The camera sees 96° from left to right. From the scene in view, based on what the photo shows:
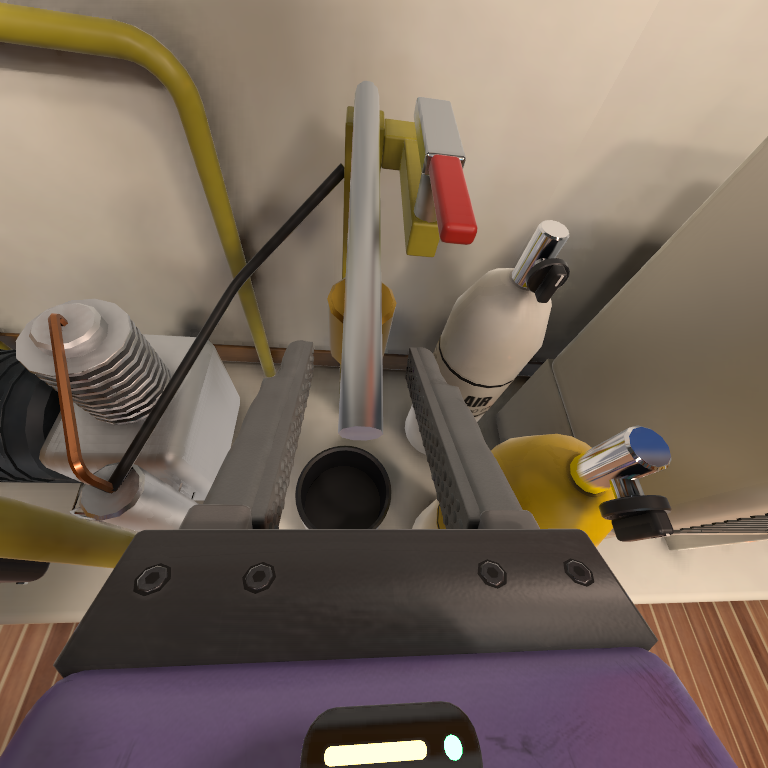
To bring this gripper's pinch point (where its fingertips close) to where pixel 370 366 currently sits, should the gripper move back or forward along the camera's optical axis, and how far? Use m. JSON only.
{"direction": "back", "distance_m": 0.026}

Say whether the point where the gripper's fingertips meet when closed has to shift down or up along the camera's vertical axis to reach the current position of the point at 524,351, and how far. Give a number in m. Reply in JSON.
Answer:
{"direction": "up", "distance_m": 0.024}

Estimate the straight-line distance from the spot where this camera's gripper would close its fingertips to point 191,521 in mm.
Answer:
110

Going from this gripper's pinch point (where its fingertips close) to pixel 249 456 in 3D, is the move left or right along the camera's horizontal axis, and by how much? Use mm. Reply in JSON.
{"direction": "left", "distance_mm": 24}

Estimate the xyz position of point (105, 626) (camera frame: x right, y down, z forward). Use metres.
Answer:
(-0.036, 0.032, 0.045)

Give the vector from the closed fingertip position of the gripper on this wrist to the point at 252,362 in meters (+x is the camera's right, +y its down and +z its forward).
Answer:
(-0.266, -0.034, 0.558)

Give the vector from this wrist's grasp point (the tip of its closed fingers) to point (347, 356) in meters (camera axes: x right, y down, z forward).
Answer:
(-0.004, 0.000, -0.022)

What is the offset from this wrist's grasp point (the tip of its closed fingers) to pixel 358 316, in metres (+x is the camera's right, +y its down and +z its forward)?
(0.000, -0.018, -0.015)

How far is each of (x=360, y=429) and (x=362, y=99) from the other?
23.5 centimetres

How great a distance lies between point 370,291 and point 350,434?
0.220ft

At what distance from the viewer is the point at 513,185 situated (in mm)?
419

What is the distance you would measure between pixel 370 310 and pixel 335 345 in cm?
4.8

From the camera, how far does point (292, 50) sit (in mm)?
310

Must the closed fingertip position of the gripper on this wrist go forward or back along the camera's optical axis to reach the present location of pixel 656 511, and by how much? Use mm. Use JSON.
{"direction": "forward", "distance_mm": 24}

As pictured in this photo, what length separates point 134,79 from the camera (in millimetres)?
325

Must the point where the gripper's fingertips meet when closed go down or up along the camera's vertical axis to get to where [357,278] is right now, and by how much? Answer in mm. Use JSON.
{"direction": "up", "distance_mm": 38}

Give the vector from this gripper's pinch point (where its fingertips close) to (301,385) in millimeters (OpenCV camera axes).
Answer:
(-19, 12, -42)

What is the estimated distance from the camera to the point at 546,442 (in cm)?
27.5

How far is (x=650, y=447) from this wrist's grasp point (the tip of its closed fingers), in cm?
17.5

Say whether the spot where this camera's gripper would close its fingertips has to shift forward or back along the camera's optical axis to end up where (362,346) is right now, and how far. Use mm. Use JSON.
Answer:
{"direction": "back", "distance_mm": 22}
